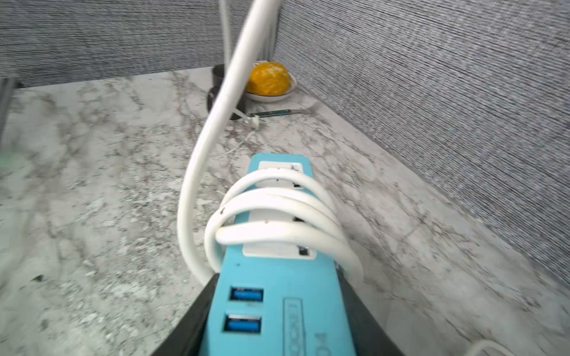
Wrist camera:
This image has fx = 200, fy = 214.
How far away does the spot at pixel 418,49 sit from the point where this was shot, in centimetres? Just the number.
41.1
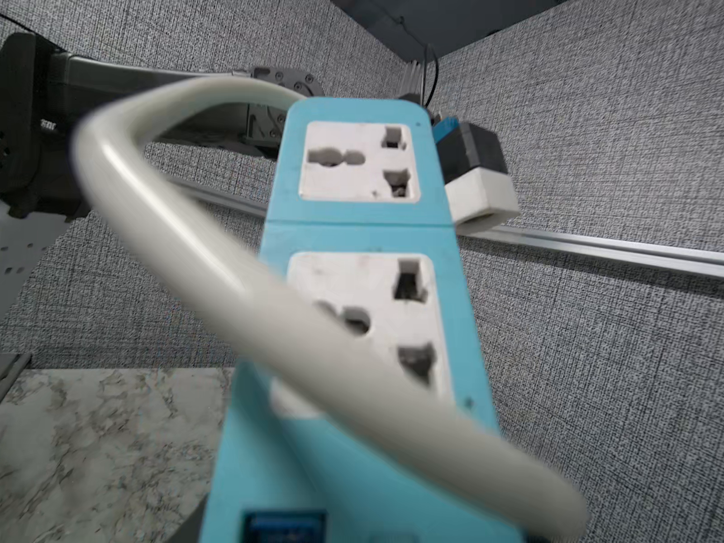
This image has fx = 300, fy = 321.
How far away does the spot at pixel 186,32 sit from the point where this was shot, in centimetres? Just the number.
67.3
